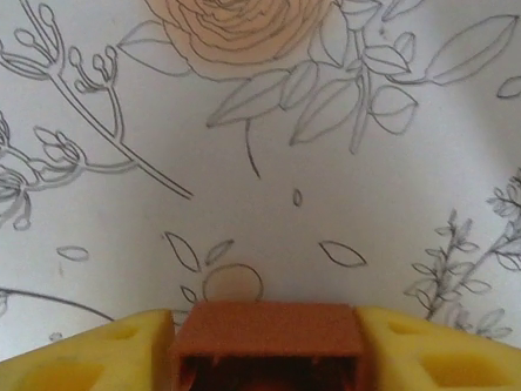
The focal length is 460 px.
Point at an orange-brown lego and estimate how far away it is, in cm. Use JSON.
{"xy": [263, 369], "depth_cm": 7.5}
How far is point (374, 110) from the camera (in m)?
0.092
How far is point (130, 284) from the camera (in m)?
0.098
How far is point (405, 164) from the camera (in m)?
0.092
